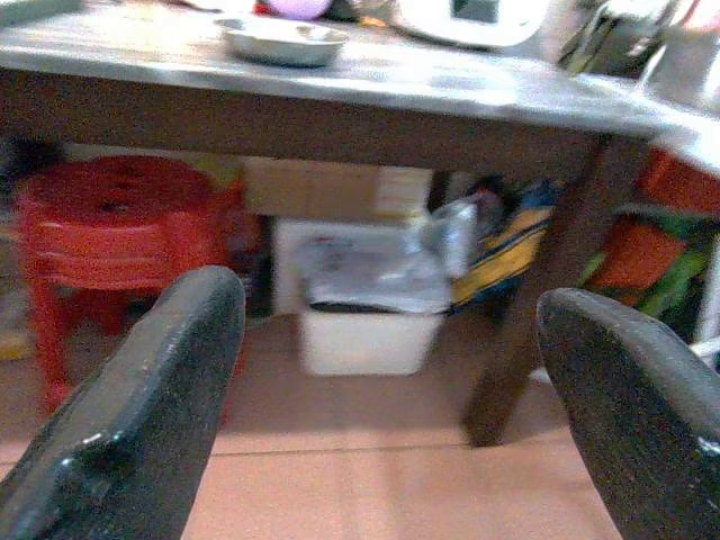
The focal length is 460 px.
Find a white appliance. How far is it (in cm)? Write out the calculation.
Location: (470, 23)
Opposite edges: (393, 23), (541, 23)
Size in pixels = 541 - 393 = 148 px
Real size ~ 28.3 cm
Distance = focal length * real size / size in pixels = 460 * 28.3 / 148 = 88.0 cm
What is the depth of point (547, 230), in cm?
70.2
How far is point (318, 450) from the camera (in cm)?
92.3
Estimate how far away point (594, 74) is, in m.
0.954
